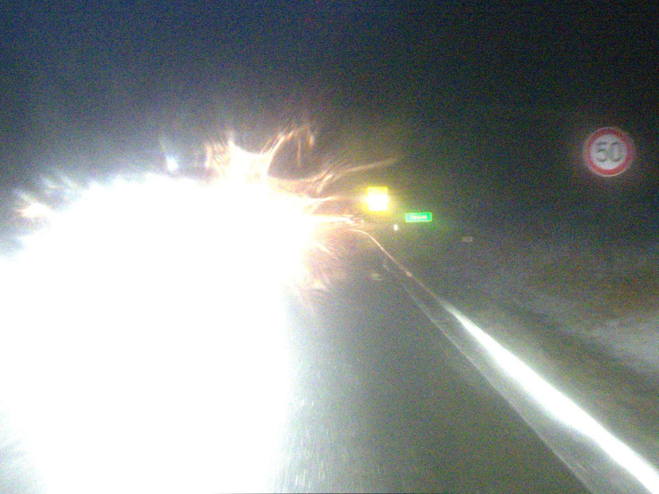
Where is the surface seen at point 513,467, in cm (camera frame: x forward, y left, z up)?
(870, -114, -135)

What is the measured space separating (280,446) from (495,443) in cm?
147

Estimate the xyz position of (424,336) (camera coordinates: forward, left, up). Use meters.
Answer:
(18.36, -1.24, -1.15)

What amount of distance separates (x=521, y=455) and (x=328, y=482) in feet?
4.68

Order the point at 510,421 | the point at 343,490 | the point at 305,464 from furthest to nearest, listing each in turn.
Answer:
1. the point at 510,421
2. the point at 305,464
3. the point at 343,490

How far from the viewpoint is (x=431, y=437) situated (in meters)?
9.91

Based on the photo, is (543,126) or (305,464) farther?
(543,126)

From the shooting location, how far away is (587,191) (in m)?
17.2

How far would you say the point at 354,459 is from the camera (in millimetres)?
8930

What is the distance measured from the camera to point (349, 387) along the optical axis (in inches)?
496

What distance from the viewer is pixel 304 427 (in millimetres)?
10414

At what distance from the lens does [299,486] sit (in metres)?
8.04

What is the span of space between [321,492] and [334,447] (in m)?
1.56

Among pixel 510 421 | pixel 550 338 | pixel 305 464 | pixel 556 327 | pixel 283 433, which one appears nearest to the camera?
pixel 305 464

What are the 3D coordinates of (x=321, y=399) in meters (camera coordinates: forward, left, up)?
(11.74, 0.06, -1.26)

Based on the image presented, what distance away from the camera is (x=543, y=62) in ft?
56.4

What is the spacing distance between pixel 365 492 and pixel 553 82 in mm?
10115

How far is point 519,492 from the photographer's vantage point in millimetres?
7921

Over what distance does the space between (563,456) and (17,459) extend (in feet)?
11.5

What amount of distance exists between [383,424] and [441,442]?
0.90 metres

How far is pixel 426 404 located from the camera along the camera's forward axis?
1128 centimetres

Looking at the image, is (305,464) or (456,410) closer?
(305,464)
